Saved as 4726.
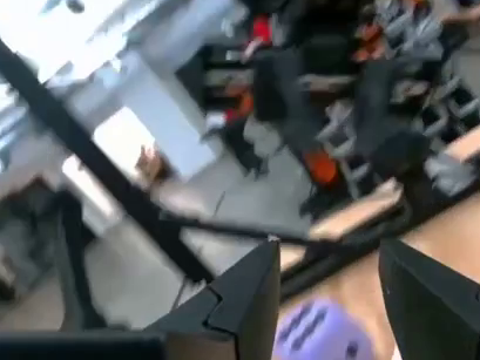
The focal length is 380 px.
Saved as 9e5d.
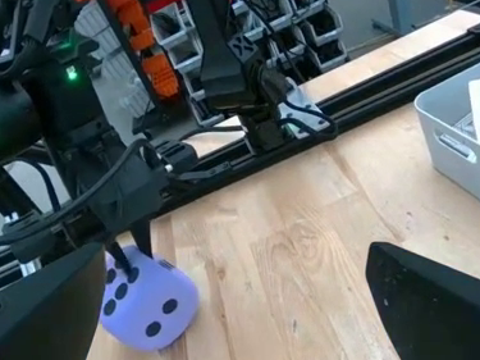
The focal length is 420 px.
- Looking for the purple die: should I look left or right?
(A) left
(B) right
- A
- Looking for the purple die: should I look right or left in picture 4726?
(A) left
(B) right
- B
